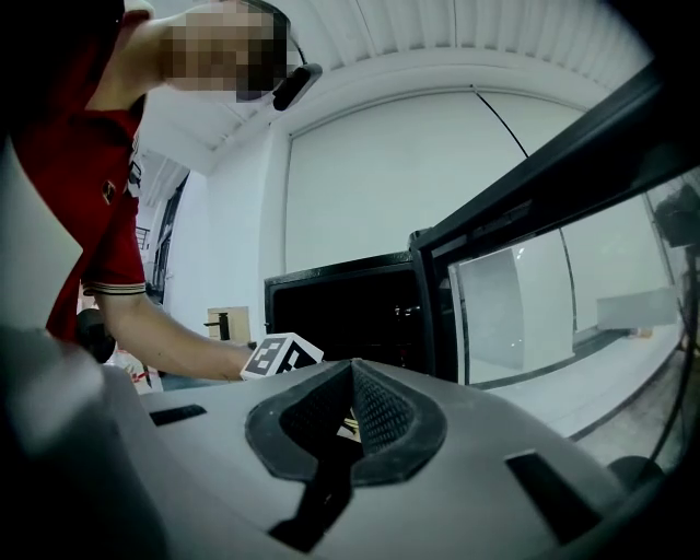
How much larger is the depth of pixel 457,284 than that of pixel 358,371? I need it in inches. Leave out the unit.

3.1

camera to pixel 325,371 distance pls
I need it in inches. Leave out the unit.

3.6

How far is pixel 358,371 away from pixel 242,245? I need it in inches. Leave out the unit.

51.6

what depth is pixel 430,175 at
I need it in inches. Leave out the unit.

34.6

What depth does the camera see pixel 368,155 at? I need it in inches. Leave out the unit.

41.2

camera to pixel 242,245 distance pls
I need it in inches. Leave out the unit.

42.6

